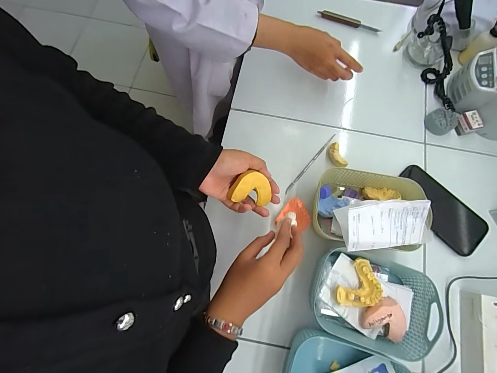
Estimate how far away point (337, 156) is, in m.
0.485
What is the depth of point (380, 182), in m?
0.339
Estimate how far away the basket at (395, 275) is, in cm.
39.8
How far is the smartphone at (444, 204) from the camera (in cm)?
47.9
